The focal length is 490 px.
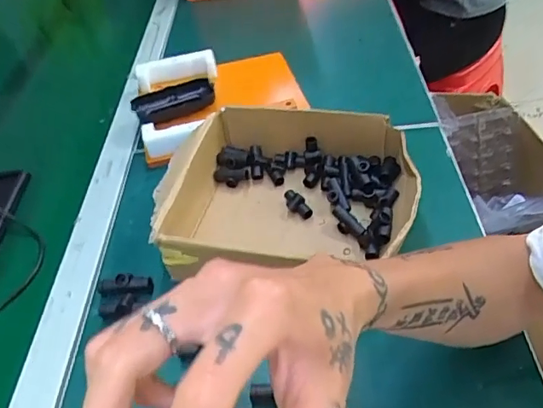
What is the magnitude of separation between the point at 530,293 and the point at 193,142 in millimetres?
343

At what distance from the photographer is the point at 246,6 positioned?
93.8 centimetres

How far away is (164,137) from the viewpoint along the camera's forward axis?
0.604m

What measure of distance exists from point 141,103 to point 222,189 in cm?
18.5

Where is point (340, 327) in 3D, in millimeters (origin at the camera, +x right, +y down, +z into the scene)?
(30, 53, 213)

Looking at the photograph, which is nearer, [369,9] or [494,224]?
[494,224]

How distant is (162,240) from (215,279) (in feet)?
0.882

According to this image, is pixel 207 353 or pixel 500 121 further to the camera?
pixel 500 121

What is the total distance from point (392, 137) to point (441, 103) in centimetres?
28.5

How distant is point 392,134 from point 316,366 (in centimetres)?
39.6

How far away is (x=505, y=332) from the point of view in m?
0.363

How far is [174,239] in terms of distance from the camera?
448 mm

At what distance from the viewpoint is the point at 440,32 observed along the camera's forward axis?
967 mm

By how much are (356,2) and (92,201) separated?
2.513 ft

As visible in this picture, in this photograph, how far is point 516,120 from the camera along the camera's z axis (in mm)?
803

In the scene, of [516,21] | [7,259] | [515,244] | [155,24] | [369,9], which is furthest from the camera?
[516,21]

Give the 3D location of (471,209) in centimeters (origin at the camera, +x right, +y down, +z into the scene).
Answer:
(21.9, 0.6, 52.8)

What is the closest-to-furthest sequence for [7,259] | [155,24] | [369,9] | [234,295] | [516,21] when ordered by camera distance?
[234,295]
[7,259]
[155,24]
[369,9]
[516,21]

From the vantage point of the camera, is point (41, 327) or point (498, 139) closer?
point (41, 327)

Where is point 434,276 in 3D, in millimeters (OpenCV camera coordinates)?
(101, 45, 302)

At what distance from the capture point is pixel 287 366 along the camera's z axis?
19.5 centimetres

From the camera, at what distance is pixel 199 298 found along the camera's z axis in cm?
18.6

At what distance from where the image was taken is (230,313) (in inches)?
6.87
